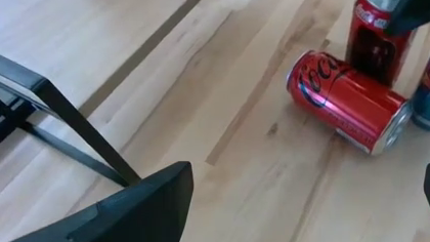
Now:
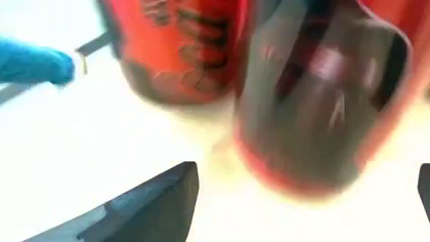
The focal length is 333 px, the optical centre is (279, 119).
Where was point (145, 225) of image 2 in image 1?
on the gripper
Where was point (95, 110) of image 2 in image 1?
out of view
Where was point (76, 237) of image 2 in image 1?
on the gripper
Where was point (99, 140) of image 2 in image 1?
out of view
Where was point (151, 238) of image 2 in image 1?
on the gripper
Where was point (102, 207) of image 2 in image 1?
on the gripper
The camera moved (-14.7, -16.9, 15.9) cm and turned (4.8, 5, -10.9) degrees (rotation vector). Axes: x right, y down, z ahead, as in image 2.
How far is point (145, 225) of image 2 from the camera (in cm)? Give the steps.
In image 1: it moves with the camera, so can't triangulate
Depth ≈ 7.3 cm
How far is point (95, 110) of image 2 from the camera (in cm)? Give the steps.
In image 1: out of view, so can't triangulate
Depth ≈ 15.3 cm
